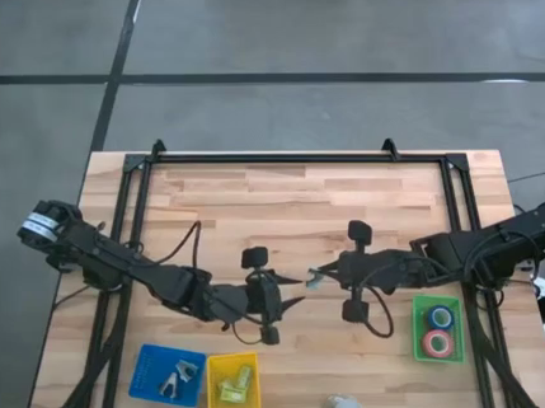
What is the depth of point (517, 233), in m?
0.65
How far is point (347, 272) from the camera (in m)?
0.69
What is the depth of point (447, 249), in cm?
66.5
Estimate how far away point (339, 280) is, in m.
0.76
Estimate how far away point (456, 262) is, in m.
0.66
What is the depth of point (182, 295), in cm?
70.3
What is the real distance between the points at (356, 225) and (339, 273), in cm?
10.8
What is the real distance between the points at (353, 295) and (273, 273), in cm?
15.4
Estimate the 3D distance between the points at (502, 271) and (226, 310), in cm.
60.5
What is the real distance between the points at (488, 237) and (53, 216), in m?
0.72
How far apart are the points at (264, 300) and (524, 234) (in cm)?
43.5
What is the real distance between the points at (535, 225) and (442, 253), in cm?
15.1
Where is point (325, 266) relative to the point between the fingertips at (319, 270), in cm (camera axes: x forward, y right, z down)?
-1.6, 1.1, -1.0
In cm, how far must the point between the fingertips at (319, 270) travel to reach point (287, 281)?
7.4
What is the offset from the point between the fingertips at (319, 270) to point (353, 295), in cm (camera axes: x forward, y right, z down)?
-7.2, 5.7, 3.7
